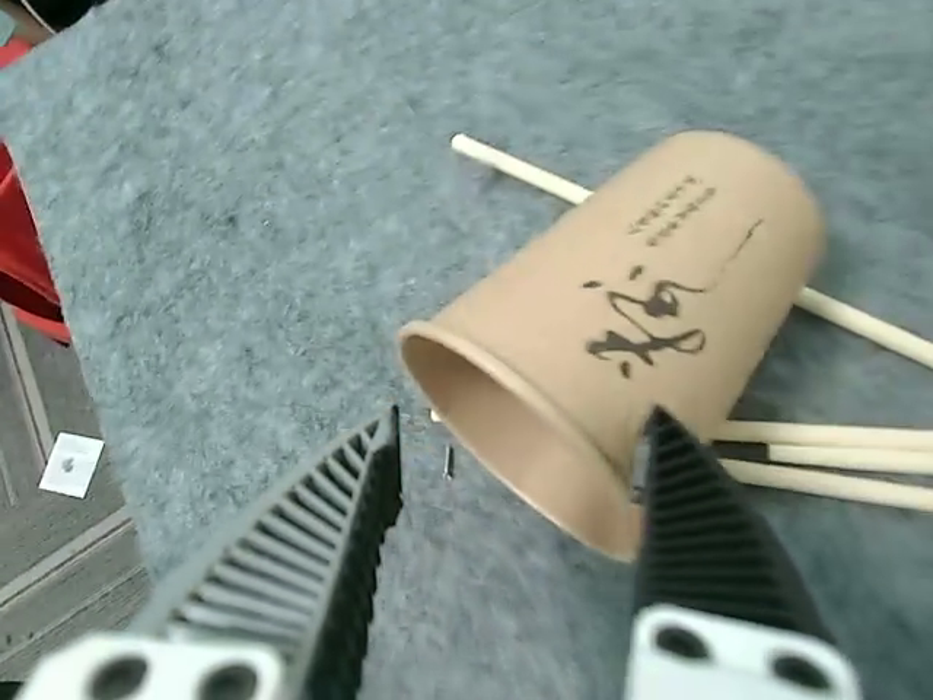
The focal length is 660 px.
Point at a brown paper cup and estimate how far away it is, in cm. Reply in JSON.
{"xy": [652, 298], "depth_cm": 13.8}
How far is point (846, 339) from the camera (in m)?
0.176
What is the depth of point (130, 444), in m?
0.231
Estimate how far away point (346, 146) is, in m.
0.249
